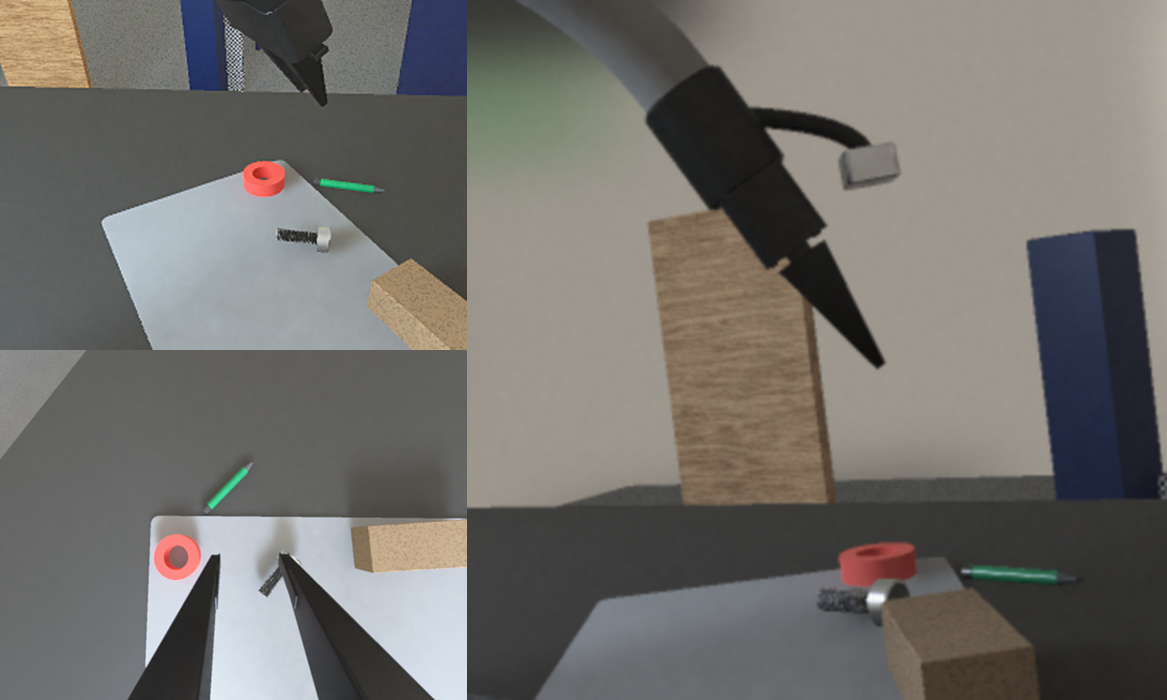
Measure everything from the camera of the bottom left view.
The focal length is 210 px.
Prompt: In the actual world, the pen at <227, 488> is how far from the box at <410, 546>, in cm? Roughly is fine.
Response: 23 cm

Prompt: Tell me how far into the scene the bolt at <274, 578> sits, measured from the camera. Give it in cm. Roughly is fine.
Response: 26 cm

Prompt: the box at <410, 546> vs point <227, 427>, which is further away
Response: point <227, 427>

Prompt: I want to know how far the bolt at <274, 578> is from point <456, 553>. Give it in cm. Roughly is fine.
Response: 21 cm

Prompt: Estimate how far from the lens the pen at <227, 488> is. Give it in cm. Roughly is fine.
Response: 28 cm

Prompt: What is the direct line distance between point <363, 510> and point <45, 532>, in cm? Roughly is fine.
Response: 44 cm

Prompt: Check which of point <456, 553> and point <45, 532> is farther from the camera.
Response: point <45, 532>

